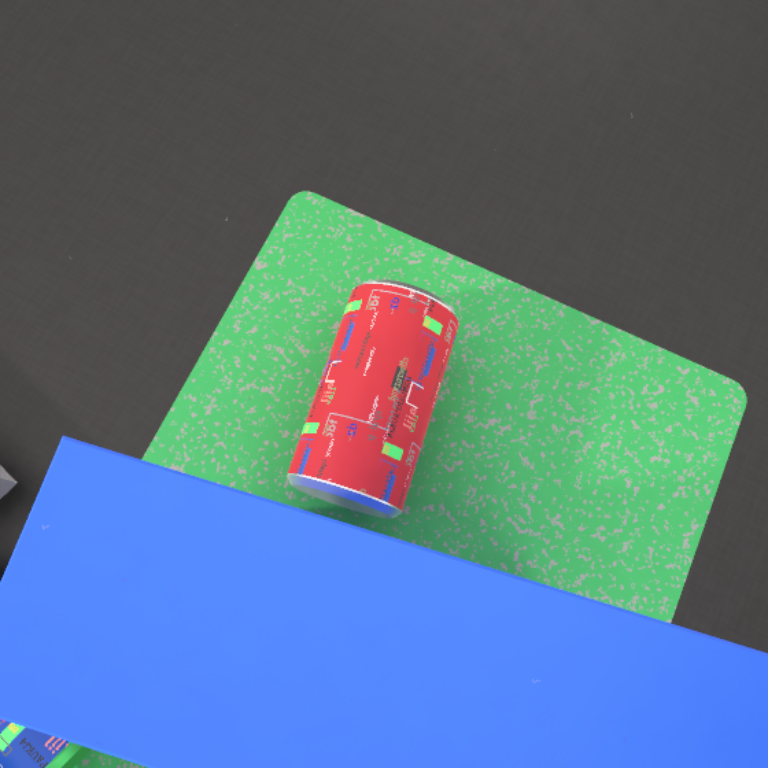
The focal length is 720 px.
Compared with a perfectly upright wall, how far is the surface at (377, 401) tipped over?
85°.
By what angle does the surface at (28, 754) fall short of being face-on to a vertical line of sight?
4°.
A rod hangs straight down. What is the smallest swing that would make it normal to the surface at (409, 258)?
0°.
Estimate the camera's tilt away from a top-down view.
15°.
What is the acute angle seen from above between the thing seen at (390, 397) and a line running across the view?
72°.
